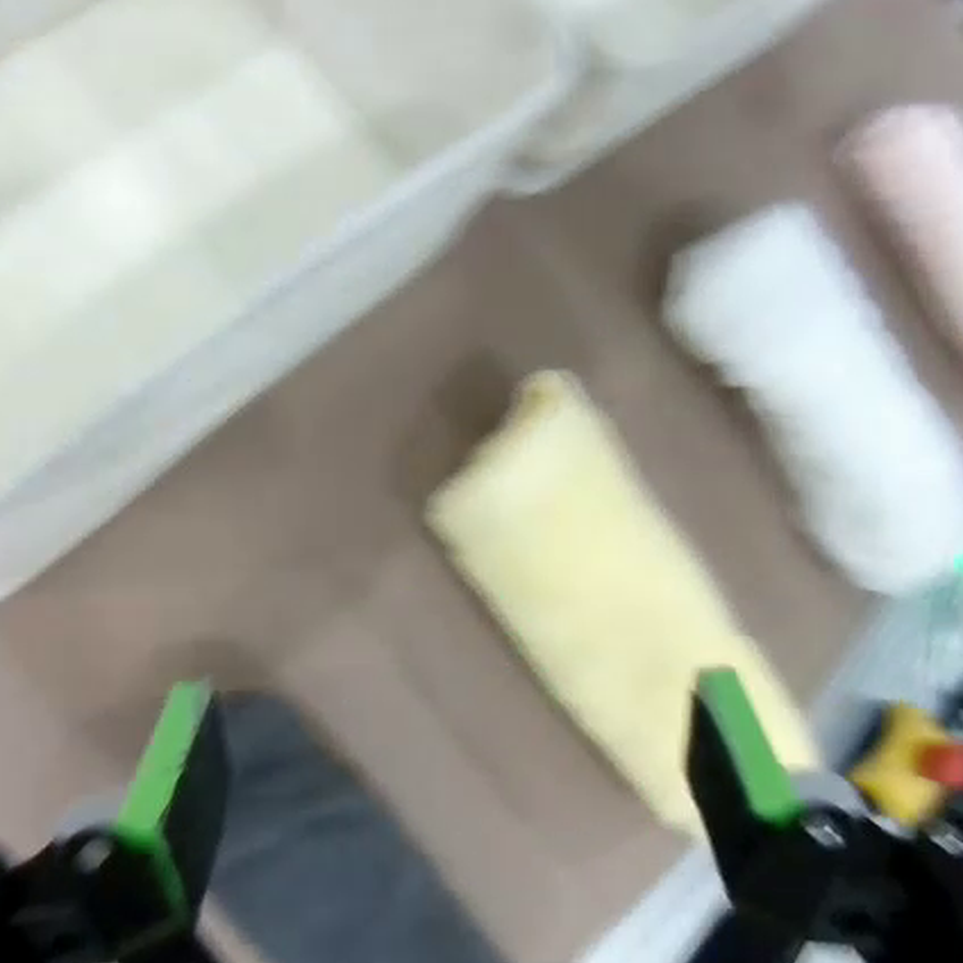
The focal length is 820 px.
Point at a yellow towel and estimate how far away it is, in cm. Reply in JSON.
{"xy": [605, 591], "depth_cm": 31.2}
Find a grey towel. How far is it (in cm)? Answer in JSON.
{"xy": [332, 841], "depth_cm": 26.5}
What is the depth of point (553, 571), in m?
0.314
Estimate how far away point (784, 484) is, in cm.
43.4
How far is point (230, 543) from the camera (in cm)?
33.5
